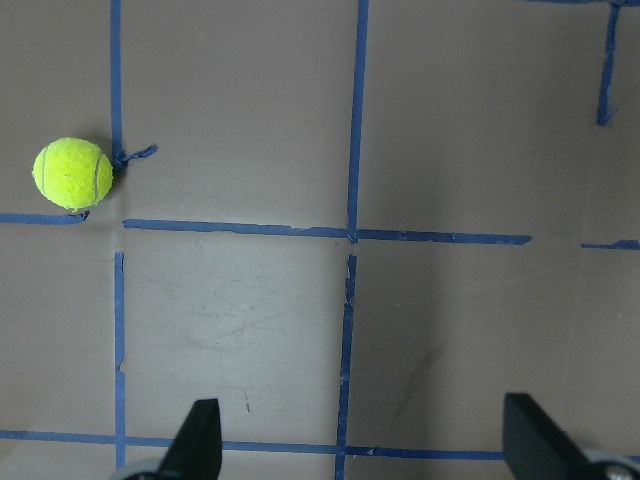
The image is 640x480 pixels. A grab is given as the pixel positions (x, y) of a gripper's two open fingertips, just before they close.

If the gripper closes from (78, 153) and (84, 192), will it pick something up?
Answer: No

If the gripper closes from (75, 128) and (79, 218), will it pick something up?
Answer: Yes

